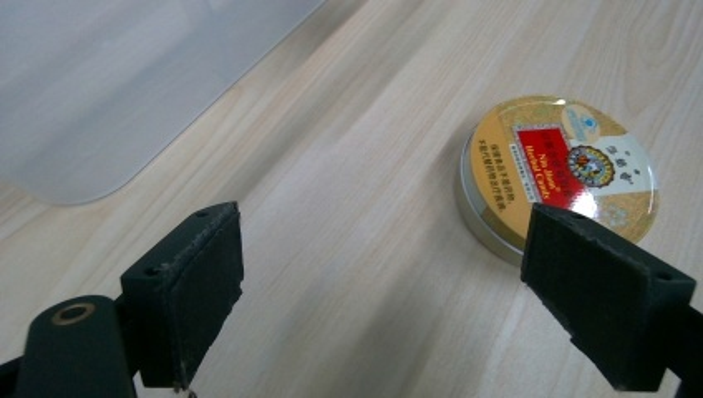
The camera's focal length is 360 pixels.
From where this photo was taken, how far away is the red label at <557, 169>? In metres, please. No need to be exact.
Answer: 0.14 metres
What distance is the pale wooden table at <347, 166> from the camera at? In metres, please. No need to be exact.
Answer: 0.16 metres
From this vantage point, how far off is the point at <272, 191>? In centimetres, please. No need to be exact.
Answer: 15 centimetres
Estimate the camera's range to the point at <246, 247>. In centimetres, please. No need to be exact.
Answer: 14 centimetres
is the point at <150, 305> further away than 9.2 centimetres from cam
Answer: No
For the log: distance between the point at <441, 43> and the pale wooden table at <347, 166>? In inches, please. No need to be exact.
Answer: 4 inches
